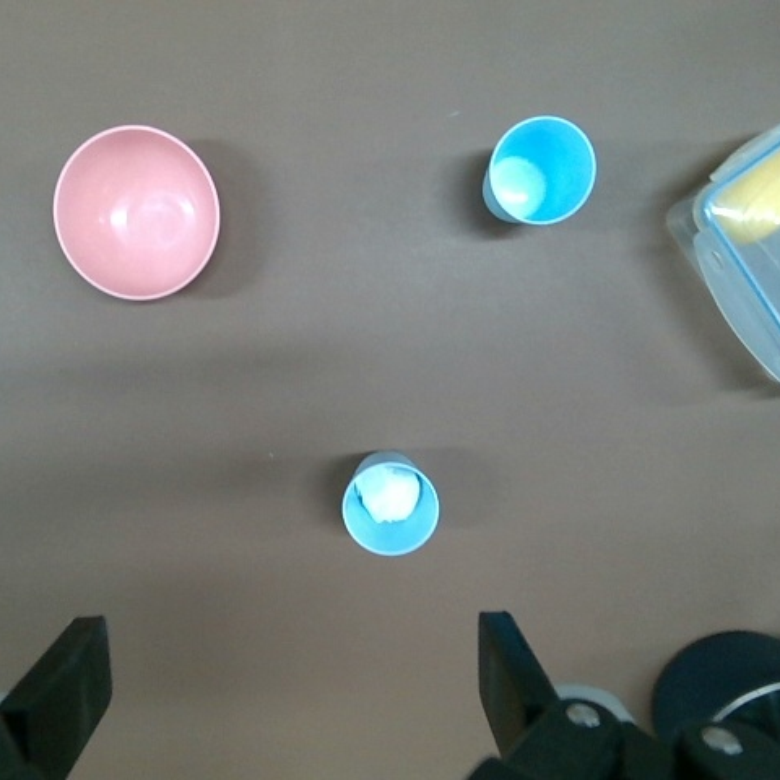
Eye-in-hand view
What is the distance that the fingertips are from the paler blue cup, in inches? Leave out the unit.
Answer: 15.7
